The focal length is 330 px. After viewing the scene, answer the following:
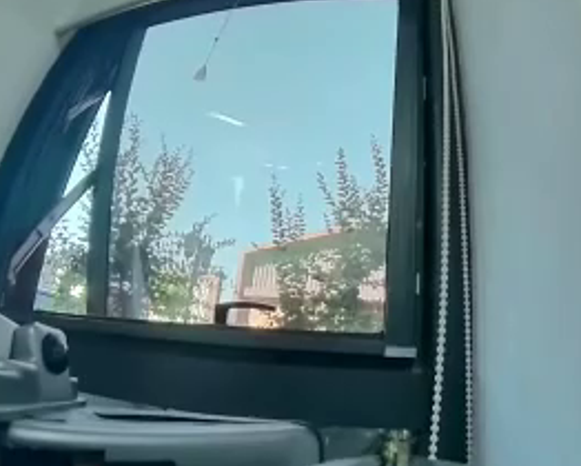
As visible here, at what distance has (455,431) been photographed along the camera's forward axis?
225mm

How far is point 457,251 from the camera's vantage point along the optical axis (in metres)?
0.289

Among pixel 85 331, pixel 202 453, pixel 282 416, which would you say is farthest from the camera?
pixel 85 331

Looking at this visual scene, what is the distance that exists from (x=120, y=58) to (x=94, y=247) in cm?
45.3

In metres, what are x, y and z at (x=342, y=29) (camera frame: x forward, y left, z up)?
(0.638, -0.082, 0.405)

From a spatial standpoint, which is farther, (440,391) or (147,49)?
(147,49)

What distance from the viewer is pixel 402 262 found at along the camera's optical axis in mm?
336

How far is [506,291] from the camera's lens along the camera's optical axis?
205 mm

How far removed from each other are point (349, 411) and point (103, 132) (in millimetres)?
795

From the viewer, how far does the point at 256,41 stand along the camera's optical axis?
0.697 m

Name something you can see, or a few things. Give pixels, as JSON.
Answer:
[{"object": "single window", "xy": [267, 183]}]

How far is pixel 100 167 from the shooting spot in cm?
76.1

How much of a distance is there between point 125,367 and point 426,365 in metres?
0.351

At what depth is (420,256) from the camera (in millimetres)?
337

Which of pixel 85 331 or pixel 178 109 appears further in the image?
pixel 178 109

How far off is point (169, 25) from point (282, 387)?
870 millimetres

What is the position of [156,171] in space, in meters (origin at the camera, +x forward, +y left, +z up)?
(0.702, 0.270, 0.125)

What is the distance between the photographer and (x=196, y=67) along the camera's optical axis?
0.731 m
